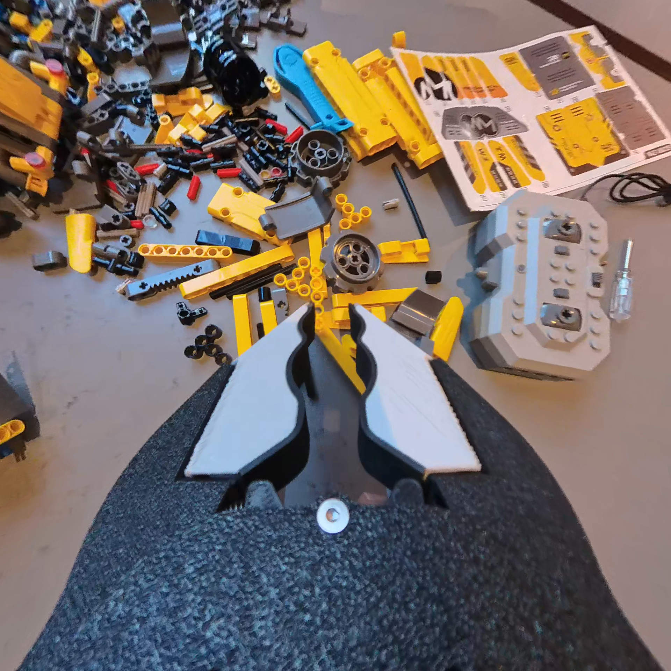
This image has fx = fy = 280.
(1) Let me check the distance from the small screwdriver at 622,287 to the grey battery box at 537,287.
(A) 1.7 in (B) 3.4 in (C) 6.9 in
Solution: (B) 3.4 in
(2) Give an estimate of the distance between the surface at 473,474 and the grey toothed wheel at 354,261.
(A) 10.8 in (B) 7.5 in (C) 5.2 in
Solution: (C) 5.2 in
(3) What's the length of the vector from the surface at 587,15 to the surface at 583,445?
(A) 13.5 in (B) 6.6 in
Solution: (A) 13.5 in
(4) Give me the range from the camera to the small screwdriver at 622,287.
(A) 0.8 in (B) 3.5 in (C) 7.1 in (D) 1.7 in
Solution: (C) 7.1 in
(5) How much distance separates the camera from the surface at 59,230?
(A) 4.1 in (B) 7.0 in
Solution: (B) 7.0 in
